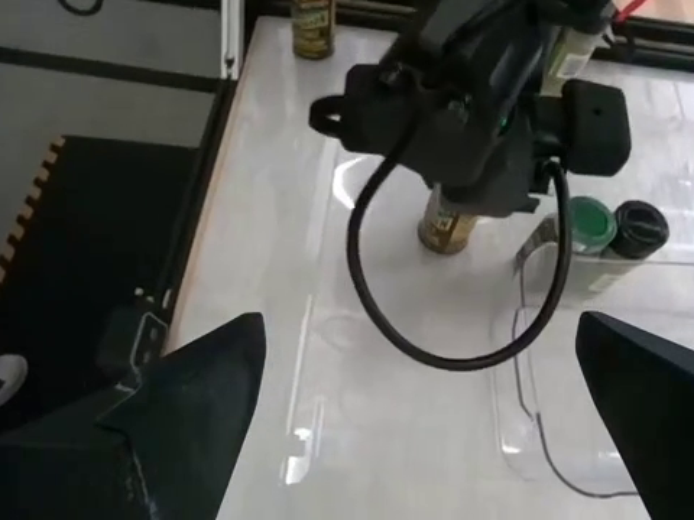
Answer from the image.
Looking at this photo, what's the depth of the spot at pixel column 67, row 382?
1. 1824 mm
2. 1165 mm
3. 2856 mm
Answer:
2.
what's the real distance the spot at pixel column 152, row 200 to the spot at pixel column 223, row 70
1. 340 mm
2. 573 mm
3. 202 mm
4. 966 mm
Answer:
4.
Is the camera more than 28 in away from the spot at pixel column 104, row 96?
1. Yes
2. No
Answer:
1.
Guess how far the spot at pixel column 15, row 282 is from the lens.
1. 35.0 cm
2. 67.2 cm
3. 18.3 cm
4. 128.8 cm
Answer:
4.
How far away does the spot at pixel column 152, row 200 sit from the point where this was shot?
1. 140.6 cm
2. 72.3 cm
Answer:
1.
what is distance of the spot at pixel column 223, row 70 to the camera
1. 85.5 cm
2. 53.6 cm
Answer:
2.
